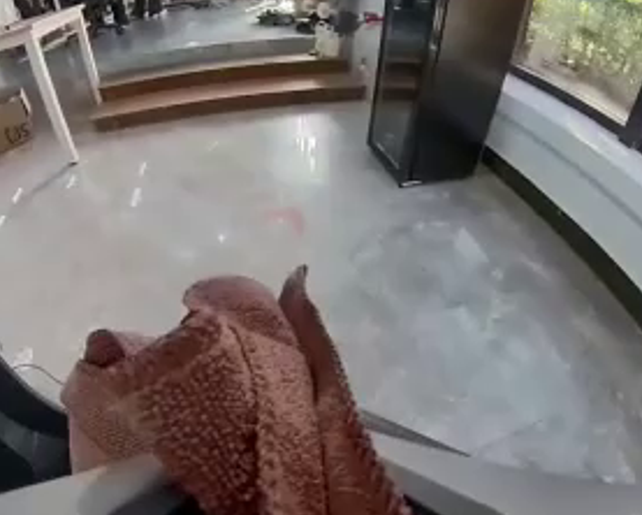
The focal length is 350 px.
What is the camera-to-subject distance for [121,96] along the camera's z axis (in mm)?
2169

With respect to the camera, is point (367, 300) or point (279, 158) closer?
point (367, 300)

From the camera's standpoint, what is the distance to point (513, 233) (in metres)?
1.391

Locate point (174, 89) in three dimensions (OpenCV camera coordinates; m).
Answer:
(-1.024, -1.206, 2.218)

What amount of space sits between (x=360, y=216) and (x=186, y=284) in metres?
0.730

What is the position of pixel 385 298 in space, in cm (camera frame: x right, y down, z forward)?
(21.2, 13.2, 113.1)

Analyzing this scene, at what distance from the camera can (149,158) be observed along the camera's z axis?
5.620 feet

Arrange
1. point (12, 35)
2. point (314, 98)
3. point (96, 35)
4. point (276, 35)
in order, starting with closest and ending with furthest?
point (12, 35)
point (314, 98)
point (276, 35)
point (96, 35)

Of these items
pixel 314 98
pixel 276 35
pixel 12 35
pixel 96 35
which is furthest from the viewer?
pixel 96 35

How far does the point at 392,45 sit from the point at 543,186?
90.8cm

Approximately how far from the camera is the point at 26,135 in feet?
6.286

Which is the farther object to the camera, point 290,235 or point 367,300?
point 290,235

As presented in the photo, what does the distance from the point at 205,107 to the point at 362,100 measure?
1083mm

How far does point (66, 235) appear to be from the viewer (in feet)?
4.141

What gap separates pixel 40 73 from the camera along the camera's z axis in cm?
128.6

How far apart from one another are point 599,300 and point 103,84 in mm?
3184

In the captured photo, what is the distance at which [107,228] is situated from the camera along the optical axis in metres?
1.307

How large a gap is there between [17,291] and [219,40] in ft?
8.571

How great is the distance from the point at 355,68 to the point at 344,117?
0.681 m

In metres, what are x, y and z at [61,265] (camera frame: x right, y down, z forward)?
(-0.999, 0.031, 1.145)

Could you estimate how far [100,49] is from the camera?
2.826 meters

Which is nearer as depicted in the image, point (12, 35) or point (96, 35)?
point (12, 35)

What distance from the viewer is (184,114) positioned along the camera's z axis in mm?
2087
